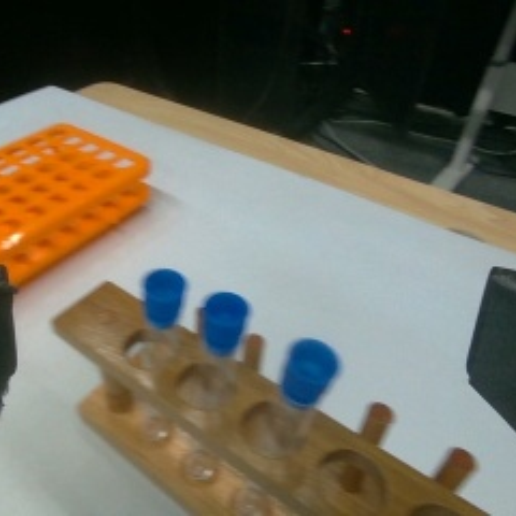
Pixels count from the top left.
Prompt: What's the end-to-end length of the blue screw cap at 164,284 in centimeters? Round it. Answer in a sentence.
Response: Measured along its longest side, the blue screw cap at 164,284 is about 2 centimeters.

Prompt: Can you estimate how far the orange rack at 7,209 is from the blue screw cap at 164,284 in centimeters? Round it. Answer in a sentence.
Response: From the blue screw cap at 164,284 to the orange rack at 7,209 it is 22 centimeters.

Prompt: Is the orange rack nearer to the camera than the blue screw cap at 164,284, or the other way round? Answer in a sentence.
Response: Of the blue screw cap at 164,284 and the orange rack, nearest the camera position is the blue screw cap.

